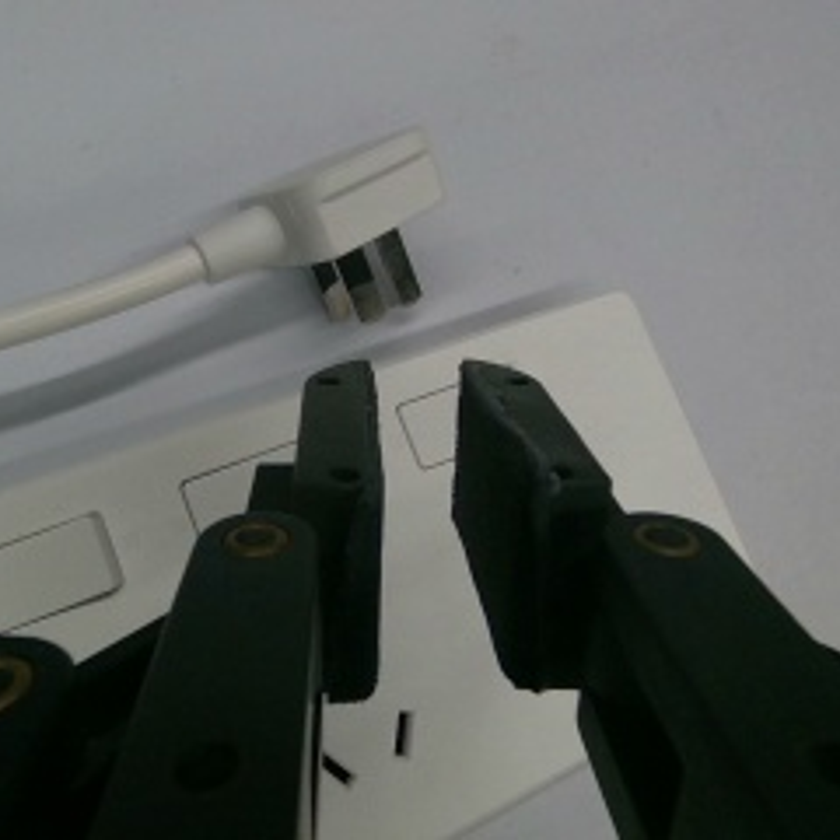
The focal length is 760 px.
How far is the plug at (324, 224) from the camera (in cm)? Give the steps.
True span ≈ 3.4 cm
Edges: (301, 169), (366, 320)
Span in pixels = √((366 - 301)² + (320 - 169)²) = 164 px
Distance = focal length × true span / span in pixels = 760 × 3.4 / 164 = 15.8 cm
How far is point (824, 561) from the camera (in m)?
0.199
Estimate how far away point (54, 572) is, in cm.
12.8
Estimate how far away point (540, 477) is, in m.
0.076
